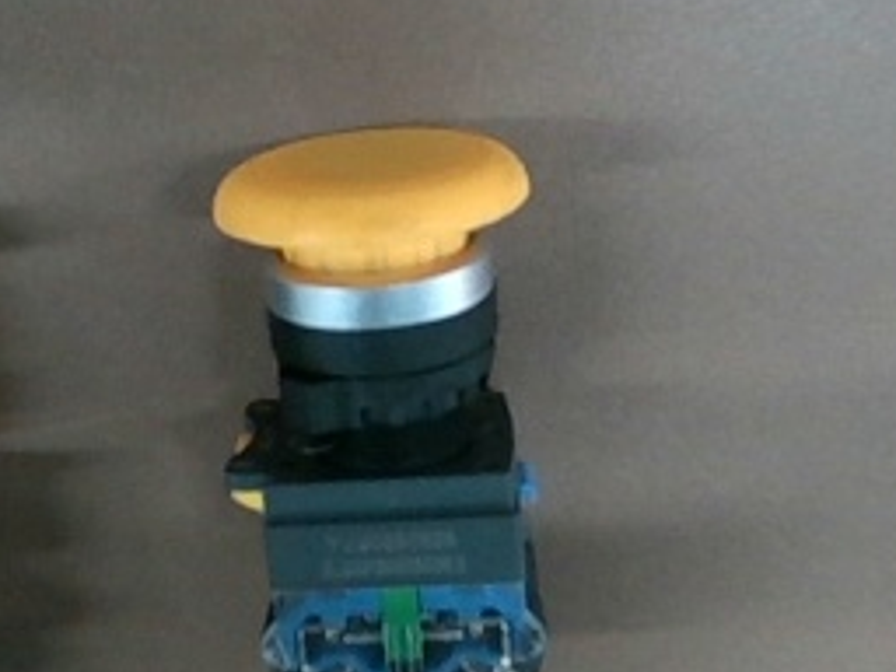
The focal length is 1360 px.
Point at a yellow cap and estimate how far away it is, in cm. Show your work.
Pixel: (355, 204)
Edge pixels: (214, 214), (525, 190)
Size in pixels = √((525 - 214)² + (214 - 190)²) = 312 px
Actual size ≈ 3.9 cm
Depth = focal length · actual size / size in pixels = 1360 · 3.9 / 312 = 17.0 cm
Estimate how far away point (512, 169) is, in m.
0.173
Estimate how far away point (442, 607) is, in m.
0.174
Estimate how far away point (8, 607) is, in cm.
21.1
